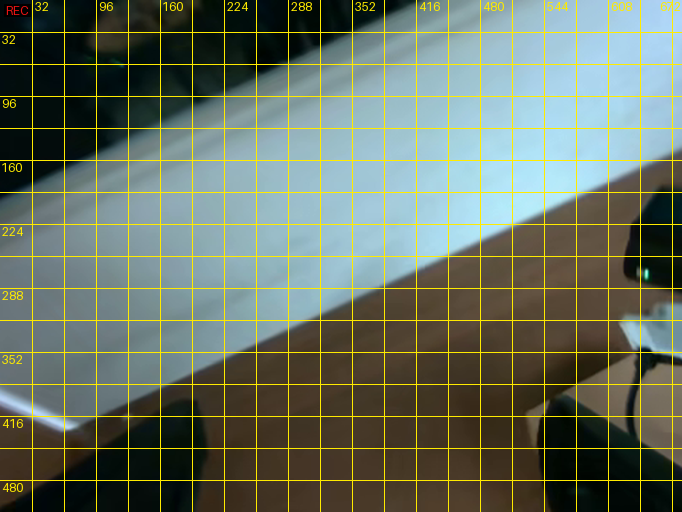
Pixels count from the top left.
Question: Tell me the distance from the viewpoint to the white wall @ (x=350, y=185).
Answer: 641mm.

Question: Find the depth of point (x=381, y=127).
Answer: 592mm.

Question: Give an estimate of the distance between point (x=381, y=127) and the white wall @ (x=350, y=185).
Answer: 92mm.

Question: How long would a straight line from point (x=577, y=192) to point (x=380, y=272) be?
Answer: 364mm.

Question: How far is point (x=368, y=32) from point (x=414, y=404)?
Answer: 489mm.

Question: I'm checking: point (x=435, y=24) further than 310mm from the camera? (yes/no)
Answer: Yes.

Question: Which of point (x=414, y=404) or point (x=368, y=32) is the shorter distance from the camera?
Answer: Point (x=368, y=32).

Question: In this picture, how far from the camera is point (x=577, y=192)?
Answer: 754mm.

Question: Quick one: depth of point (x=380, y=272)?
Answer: 772mm.

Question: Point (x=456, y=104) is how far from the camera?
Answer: 594mm.

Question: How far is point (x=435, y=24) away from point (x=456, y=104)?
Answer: 107mm.

